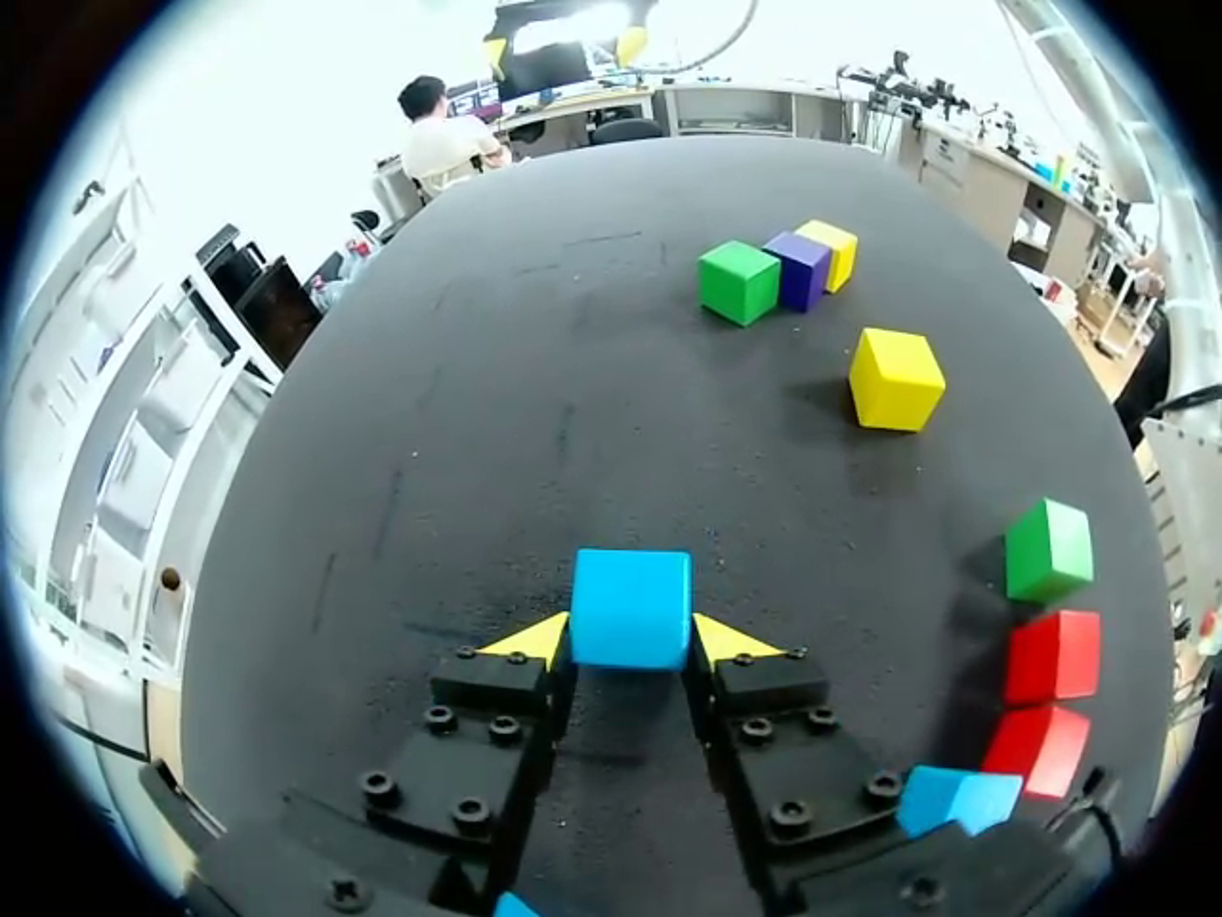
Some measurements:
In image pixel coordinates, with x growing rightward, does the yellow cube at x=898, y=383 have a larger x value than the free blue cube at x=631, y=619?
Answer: yes
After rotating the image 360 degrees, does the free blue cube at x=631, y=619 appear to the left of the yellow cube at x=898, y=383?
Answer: yes
